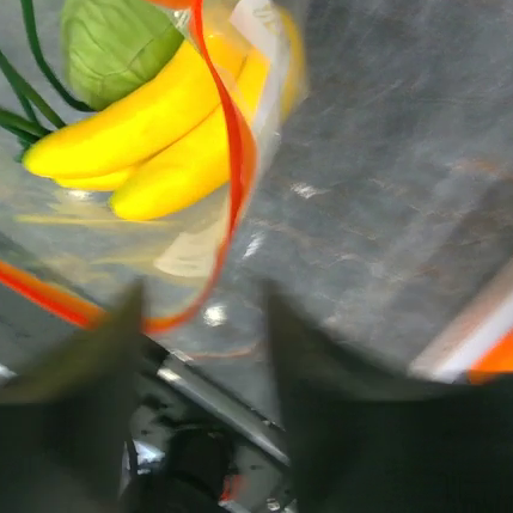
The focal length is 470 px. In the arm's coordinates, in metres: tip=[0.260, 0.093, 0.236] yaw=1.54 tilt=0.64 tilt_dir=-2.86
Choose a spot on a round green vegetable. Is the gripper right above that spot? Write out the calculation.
Round green vegetable: pixel (118, 40)
Going straight down, the gripper lands at: (272, 181)
Error right in the image ≈ -0.080 m
Error up in the image ≈ 0.094 m
Image right, in the arm's axes = (cos(yaw), sin(yaw)) = (cos(1.54), sin(1.54)) = (0.031, 1.000)
Image up, in the arm's axes = (-sin(yaw), cos(yaw)) = (-1.000, 0.031)
Move = error right × image right + error up × image up = -0.080 × (0.031, 1.000) + 0.094 × (-1.000, 0.031) = (-0.096, -0.077) m
New position = tip + move = (0.260, 0.093) + (-0.096, -0.077) = (0.164, 0.016) m
Distance to move = √((-0.096)² + (-0.077)²) = 0.123 m
Lined up (within 0.02 m)? 0.123 ≥ 0.02, so no
